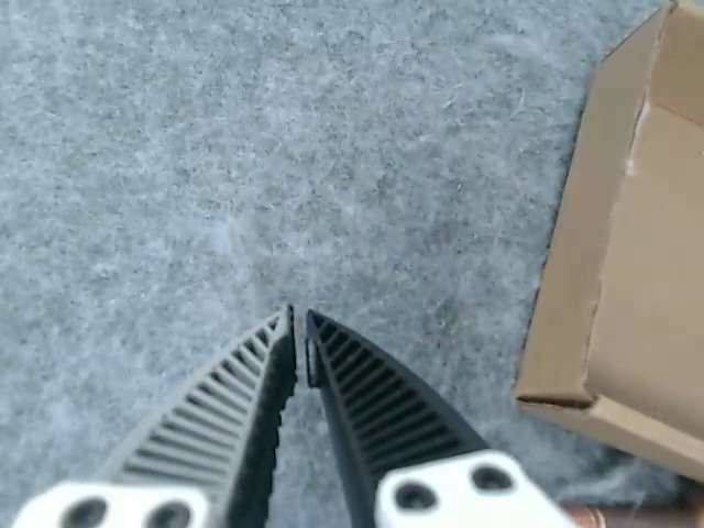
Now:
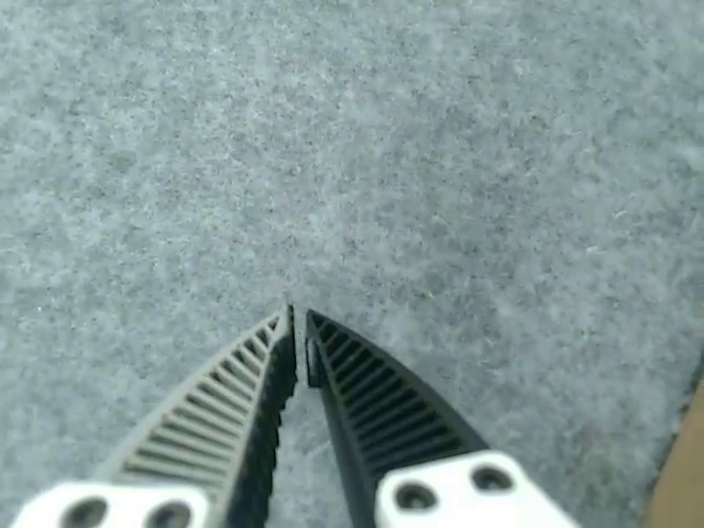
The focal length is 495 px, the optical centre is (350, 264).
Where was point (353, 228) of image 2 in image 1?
[184, 158]
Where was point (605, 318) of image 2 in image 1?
[451, 201]
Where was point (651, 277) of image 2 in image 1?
[490, 157]
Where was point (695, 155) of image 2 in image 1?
[515, 44]
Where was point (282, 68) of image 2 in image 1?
[88, 24]
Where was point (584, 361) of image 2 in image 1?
[437, 242]
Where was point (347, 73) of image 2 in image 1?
[156, 18]
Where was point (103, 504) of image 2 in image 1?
on the gripper
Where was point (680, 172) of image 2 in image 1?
[502, 61]
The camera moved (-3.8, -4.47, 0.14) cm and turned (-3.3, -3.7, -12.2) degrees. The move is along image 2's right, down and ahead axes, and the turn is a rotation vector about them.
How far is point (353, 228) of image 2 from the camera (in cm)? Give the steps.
Match in image 1: (184, 158)
Lens distortion: small
Corrected for the turn = (184, 158) rotated by (3.3, 3.7, 12.2) degrees = (245, 101)
Shift in y = 101 - 228 = -127 px
Pixels from centre = 101 - 264 = -163 px
Depth = (focal length * move down - pixels from centre * move ahead) / shift = (495 * (-4.47) - (-163) * 0.14) / (-127) = (-2212.65 - (-22.82)) / (-127) = -2189.83 / (-127) = 17.2 cm
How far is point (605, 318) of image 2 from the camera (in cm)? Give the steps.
Match in image 1: (451, 201)
Lens distortion: small
Corrected for the turn = (451, 201) rotated by (3.3, 3.7, 12.2) degrees = (500, 198)
Shift in y = 198 - 318 = -120 px
Pixels from centre = 198 - 264 = -66 px
Depth = (focal length * move down - pixels from centre * move ahead) / shift = (495 * (-4.47) - (-66) * 0.14) / (-120) = (-2212.65 - (-9.24)) / (-120) = -2203.41 / (-120) = 18.4 cm
